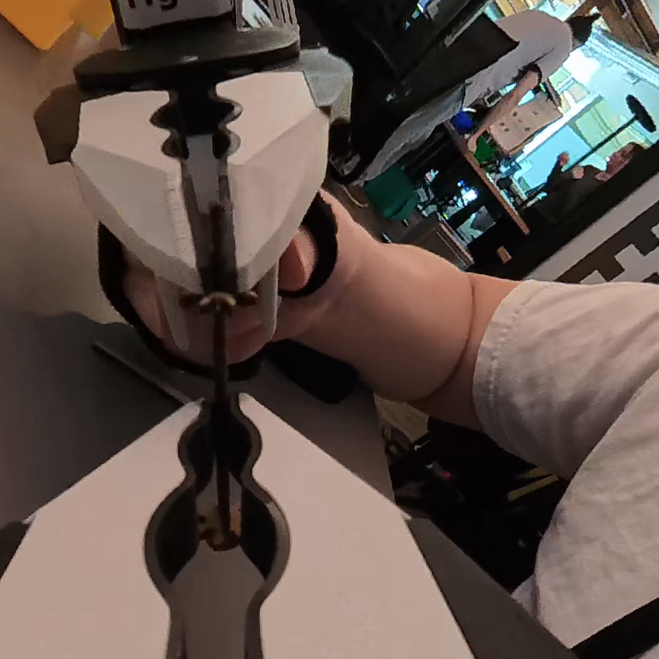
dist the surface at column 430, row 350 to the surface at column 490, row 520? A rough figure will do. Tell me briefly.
Estimated: 166 cm.
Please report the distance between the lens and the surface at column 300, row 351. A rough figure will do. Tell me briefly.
Around 38 cm.
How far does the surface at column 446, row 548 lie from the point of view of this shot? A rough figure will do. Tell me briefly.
Looks like 9 cm.
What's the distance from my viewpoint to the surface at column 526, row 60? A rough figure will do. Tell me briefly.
368 cm.
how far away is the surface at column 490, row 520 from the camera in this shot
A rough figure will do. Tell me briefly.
It's roughly 194 cm from the lens.
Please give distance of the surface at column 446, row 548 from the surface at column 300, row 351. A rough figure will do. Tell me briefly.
That's roughly 29 cm.
